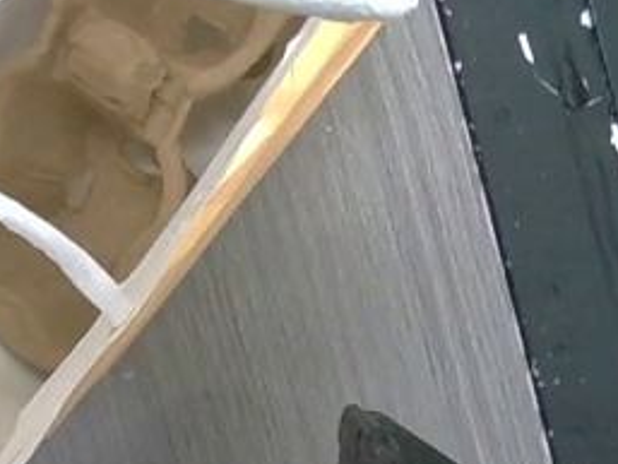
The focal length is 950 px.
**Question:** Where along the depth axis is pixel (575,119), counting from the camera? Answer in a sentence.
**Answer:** From where the picture was taken, pixel (575,119) is about 43.4 cm away.

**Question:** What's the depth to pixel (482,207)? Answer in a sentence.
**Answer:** Measured from the camera, pixel (482,207) is 43.3 cm away.

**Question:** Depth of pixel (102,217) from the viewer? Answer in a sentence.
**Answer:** Pixel (102,217) sits 38.2 cm from the camera.

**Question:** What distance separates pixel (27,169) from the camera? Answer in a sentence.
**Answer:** The distance between the lens and pixel (27,169) is 37.0 cm.

